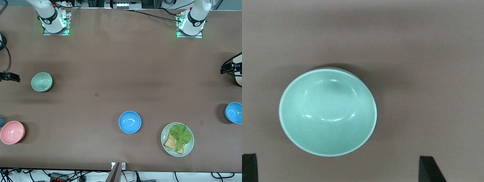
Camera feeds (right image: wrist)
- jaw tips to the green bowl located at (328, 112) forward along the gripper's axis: 260 millimeters
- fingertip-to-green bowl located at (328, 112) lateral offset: Left 33 millimeters
